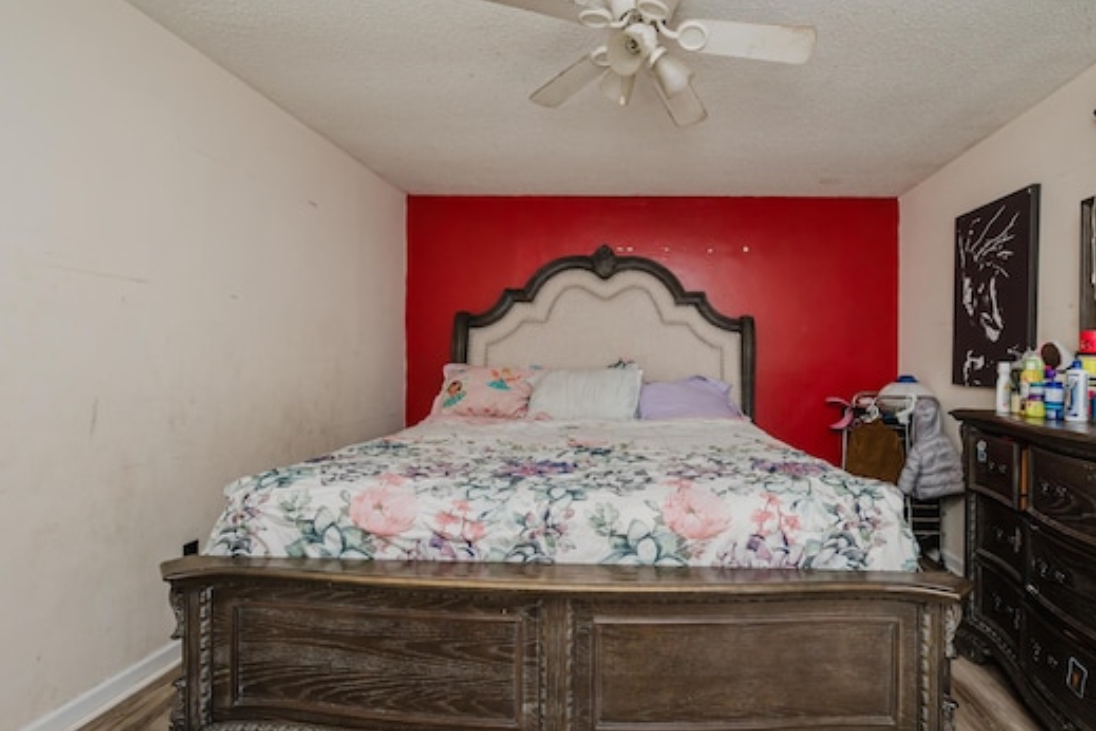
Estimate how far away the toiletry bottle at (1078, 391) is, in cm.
208.8
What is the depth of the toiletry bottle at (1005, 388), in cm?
247.1
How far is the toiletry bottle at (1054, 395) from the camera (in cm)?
216.2
